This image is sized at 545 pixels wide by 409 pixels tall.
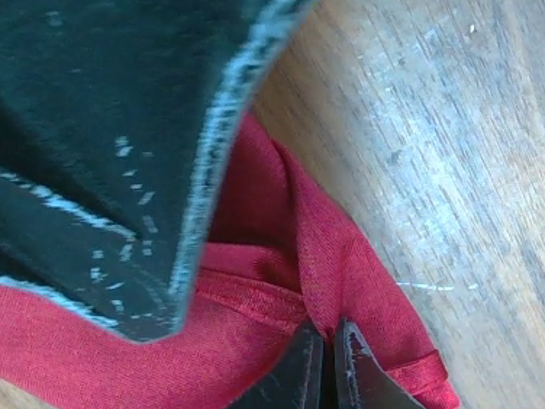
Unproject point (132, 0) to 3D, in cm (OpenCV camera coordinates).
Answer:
(-1.5, -2.2, 6.7)

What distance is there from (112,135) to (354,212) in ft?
0.266

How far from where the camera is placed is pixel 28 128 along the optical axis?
0.258 ft

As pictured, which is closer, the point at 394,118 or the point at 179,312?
the point at 179,312

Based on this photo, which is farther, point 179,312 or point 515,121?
point 515,121

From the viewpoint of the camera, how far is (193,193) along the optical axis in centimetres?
8.7

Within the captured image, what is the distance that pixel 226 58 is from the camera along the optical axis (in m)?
0.067

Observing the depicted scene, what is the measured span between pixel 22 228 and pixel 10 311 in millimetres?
63

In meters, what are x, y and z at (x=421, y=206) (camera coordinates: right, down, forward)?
(0.039, 0.001, 0.147)

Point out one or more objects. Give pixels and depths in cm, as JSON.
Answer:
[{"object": "napkin", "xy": [78, 360], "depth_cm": 14.8}]

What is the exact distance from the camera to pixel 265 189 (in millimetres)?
140

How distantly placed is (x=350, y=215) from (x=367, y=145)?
0.060 ft

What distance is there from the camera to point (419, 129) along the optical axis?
0.468 ft

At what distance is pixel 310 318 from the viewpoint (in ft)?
0.455

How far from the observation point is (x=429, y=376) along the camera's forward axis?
5.87 inches

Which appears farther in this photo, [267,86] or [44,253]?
[267,86]

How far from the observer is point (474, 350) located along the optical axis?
15.5 cm
